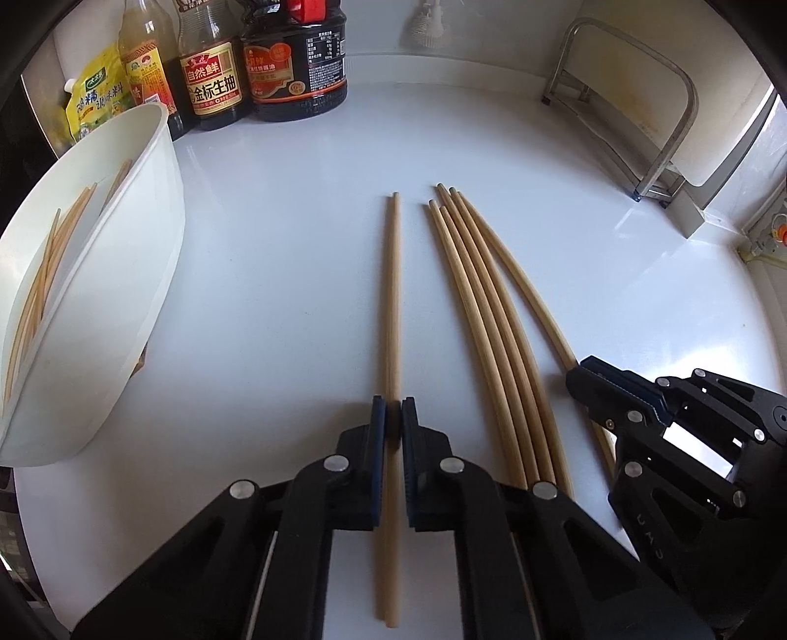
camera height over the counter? 132 mm
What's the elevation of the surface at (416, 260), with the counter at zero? 0 mm
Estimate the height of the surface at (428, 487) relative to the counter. 48 mm
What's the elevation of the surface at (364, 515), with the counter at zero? 52 mm
